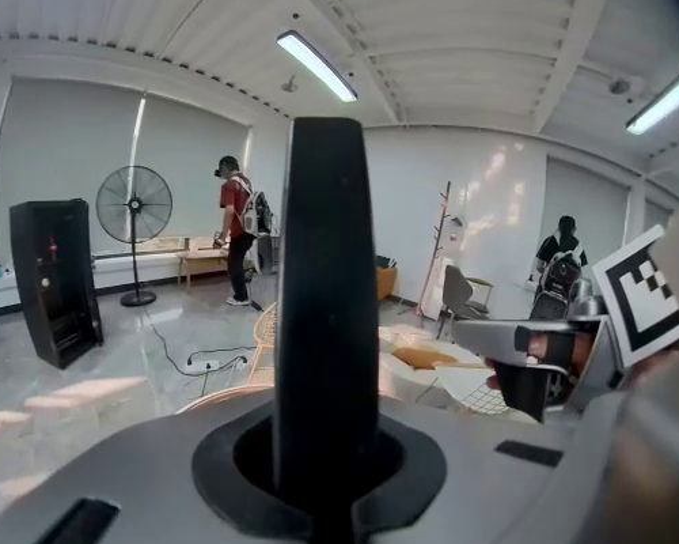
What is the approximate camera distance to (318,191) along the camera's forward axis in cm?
5.7

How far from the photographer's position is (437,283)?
2687mm

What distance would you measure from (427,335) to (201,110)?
428.2 cm

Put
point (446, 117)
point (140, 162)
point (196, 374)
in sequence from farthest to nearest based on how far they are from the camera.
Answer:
point (446, 117)
point (140, 162)
point (196, 374)

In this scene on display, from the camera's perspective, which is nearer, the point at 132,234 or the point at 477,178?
the point at 132,234

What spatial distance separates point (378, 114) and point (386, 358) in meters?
3.43

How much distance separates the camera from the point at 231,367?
3.820ft

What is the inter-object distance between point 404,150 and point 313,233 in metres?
3.50

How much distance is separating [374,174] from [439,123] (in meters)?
1.22

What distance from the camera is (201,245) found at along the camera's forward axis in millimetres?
2744

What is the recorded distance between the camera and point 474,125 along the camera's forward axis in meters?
2.24

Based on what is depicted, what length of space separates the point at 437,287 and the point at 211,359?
8.882 ft

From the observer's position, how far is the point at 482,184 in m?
2.44

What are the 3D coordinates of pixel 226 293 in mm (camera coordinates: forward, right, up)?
(2377, -1454, -268)

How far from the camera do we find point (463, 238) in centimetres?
264.7

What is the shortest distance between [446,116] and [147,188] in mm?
3785

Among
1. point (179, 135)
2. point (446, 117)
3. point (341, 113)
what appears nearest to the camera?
point (179, 135)

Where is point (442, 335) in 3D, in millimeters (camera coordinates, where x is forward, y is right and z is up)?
(2307, 1236, -737)

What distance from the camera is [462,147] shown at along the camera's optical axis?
8.151 ft

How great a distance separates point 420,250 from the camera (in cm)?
294.6

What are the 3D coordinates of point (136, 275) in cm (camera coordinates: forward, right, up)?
(159.3, -219.0, -1.6)

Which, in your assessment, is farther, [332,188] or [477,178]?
[477,178]

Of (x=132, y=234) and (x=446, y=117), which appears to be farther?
(x=446, y=117)
